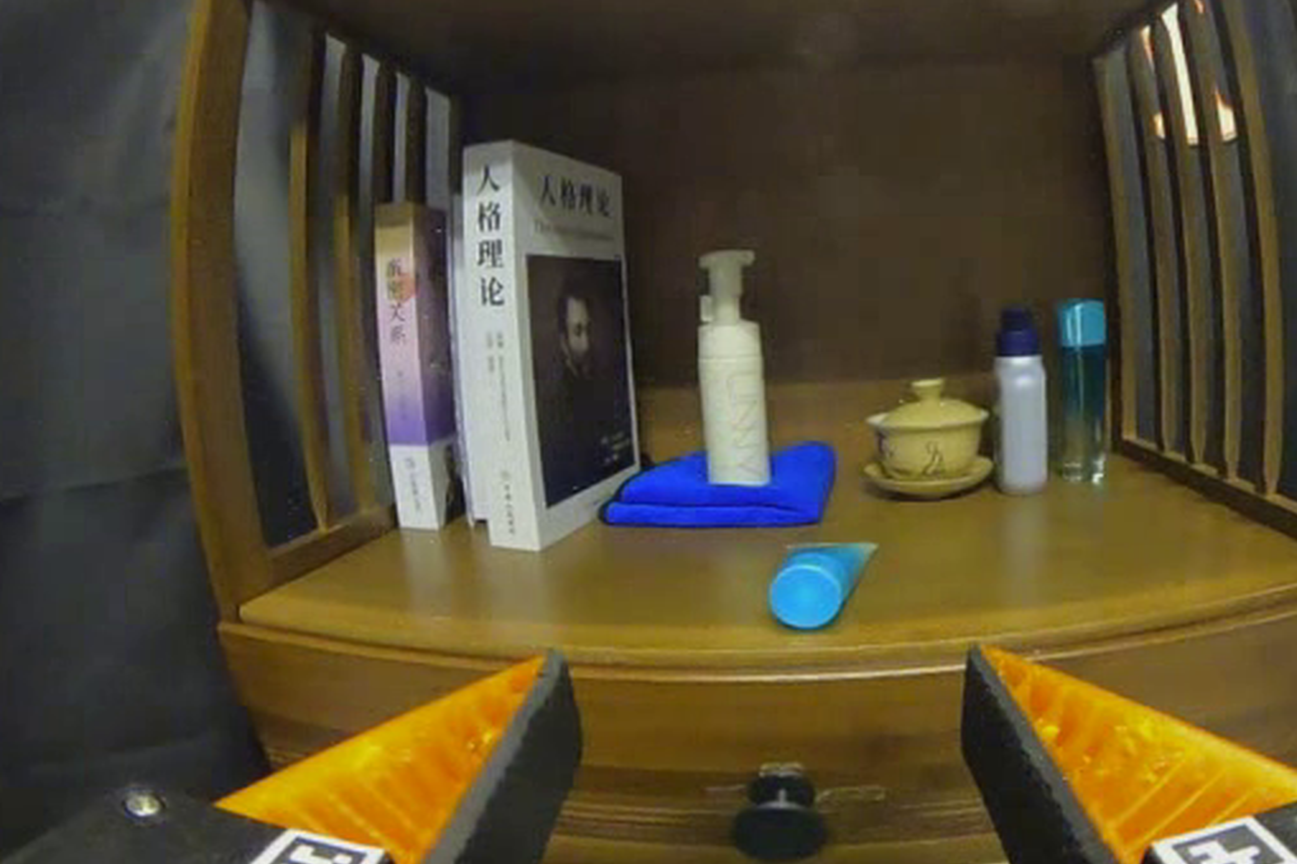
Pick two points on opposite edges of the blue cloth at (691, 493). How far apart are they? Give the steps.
True size ≈ 14.0 cm
Endpoints: (614, 500), (832, 481)
Size in pixels = sqrt((832 - 614)^2 + (500 - 481)^2) = 219 px
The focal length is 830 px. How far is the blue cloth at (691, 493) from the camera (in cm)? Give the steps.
Distance = focal length * true size / size in pixels = 830 * 14.0 / 219 = 53.1 cm
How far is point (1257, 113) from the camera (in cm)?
38.7
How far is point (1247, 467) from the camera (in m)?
0.426
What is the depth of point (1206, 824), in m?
0.074
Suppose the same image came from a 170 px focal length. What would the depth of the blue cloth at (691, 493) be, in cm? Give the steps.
Distance = focal length * true size / size in pixels = 170 * 14.0 / 219 = 10.9 cm
